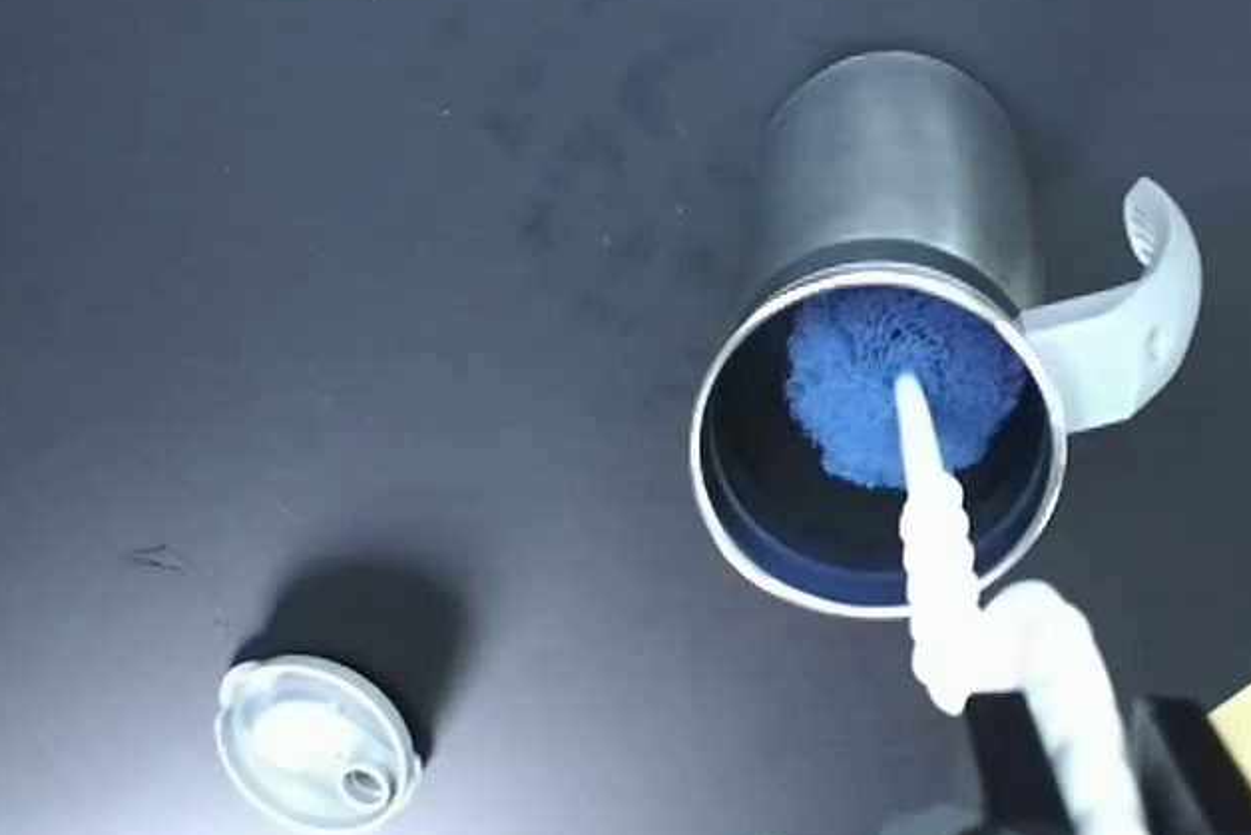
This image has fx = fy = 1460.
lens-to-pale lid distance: 64.7 centimeters
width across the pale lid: 9.3 centimeters
